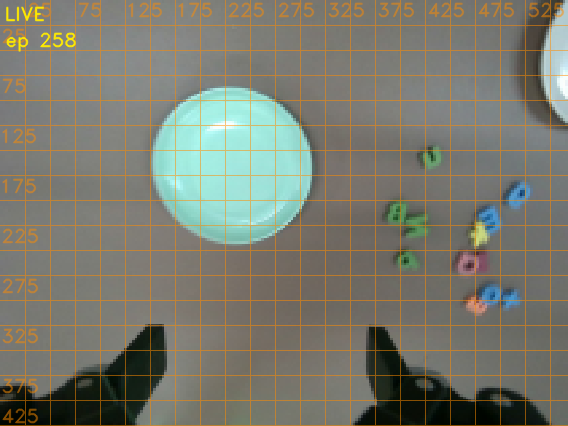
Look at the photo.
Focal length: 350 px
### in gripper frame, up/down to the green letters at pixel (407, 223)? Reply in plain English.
I'd say 25 millimetres up.

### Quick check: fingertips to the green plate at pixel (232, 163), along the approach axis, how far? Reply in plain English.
About 299 millimetres along the axis.

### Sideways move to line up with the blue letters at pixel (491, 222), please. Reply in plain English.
I'd say 301 millimetres right.

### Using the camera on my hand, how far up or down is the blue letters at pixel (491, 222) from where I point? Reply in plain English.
A correction of 26 millimetres up.

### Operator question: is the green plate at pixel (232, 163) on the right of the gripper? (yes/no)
No.

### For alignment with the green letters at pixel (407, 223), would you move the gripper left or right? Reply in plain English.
That's right.

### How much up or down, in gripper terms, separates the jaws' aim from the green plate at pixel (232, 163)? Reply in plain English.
106 millimetres up.

